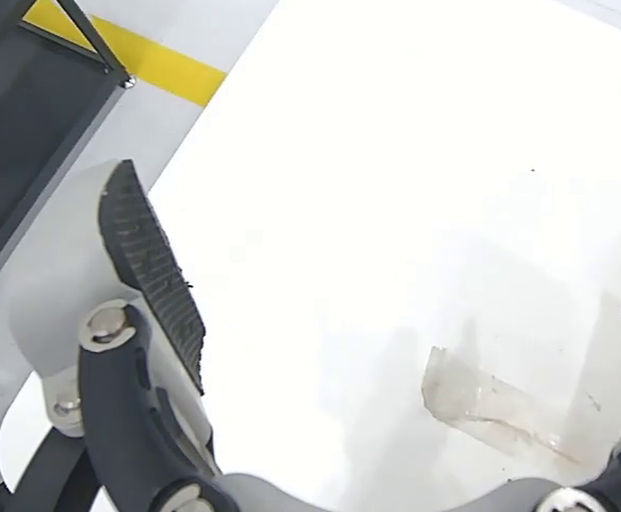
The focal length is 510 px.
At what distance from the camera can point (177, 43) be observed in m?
1.177

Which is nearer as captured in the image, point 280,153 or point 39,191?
point 280,153

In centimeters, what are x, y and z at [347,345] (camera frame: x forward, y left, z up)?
(41.0, -2.9, -6.9)

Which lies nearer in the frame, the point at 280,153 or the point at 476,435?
the point at 476,435

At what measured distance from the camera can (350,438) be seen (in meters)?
0.396

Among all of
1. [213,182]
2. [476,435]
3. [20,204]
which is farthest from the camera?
[20,204]

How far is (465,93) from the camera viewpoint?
0.451 meters

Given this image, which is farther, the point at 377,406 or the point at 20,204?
the point at 20,204

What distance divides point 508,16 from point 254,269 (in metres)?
0.351

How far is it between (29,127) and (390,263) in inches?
39.14

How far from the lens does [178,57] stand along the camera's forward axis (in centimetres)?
116.8

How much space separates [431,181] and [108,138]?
2.969ft

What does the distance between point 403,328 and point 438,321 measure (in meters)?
0.029

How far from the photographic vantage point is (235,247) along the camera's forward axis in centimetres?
43.0

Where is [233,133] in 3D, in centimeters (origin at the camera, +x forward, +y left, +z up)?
(45.2, 6.8, 10.9)

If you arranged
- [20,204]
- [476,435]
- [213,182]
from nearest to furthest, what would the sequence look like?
[476,435] < [213,182] < [20,204]

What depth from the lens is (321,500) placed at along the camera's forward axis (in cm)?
38.8

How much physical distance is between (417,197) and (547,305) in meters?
0.142

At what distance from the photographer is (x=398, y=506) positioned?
1.261 feet

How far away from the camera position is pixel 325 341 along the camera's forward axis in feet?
1.348

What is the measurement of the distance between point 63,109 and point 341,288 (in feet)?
3.129

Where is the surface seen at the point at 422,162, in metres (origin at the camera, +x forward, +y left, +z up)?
(0.438, -0.099, 0.082)

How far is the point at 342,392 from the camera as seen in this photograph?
40.2 cm
